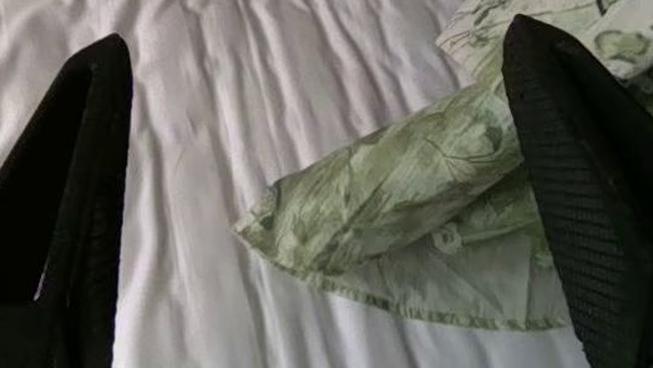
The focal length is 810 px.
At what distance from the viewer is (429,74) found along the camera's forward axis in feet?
2.66

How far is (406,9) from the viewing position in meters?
0.83

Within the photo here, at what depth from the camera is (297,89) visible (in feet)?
2.47

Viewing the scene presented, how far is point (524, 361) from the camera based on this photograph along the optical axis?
0.72 meters

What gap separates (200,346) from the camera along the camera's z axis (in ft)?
2.08

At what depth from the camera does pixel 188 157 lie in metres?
0.69

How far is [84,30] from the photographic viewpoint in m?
0.70

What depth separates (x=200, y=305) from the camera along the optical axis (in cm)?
64.6

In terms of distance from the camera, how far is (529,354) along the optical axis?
727 millimetres

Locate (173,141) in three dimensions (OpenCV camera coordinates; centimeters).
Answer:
(-13.4, -3.8, 69.2)

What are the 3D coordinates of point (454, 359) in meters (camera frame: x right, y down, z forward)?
(0.104, 0.144, 0.704)
